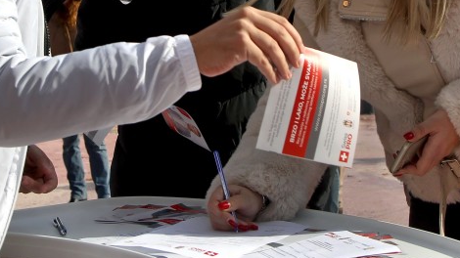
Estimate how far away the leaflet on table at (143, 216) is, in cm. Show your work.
Edges: (108, 215), (204, 213)
Actual span ≈ 24.0 cm
Span in pixels = √((204 − 108)² + (215 − 213)²) = 96 px
Focal length ≈ 840 px
Depth = focal length × actual span ÷ span in pixels = 840 × 24.0 ÷ 96 = 210.0 cm
